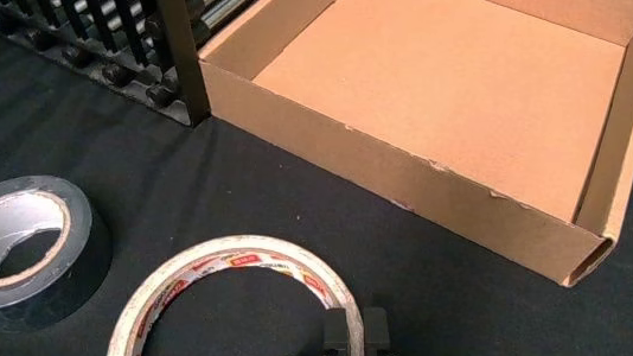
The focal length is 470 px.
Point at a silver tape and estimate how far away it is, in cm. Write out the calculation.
Position in the image: (23, 207)
Opposite edges: (33, 177), (33, 329)
Apparent size = 329 − 177 = 152 px
Physical size ≈ 6.1 cm
Depth = focal length × physical size / apparent size = 470 × 6.1 / 152 = 18.9 cm
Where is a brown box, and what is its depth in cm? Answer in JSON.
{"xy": [458, 72], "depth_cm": 28.5}
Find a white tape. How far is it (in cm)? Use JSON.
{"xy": [229, 253], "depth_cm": 19.7}
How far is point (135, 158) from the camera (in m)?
0.236
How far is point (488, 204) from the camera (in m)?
0.191
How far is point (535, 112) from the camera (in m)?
0.266
